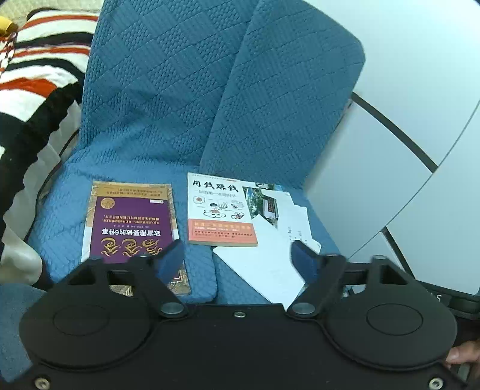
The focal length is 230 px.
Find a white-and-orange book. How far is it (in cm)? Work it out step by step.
Pixel: (220, 210)
Endpoints: (187, 209), (248, 209)
Size in the image = 248 - 187 = 61 px
Real size ≈ 15.2 cm
Depth = focal length * real size / size in the image = 230 * 15.2 / 61 = 57.3 cm
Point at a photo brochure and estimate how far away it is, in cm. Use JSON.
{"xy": [262, 201], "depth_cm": 63.4}
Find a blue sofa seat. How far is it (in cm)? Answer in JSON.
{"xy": [196, 270], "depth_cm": 41.4}
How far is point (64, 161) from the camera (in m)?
0.457
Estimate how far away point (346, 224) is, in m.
0.695
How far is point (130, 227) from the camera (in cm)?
39.7
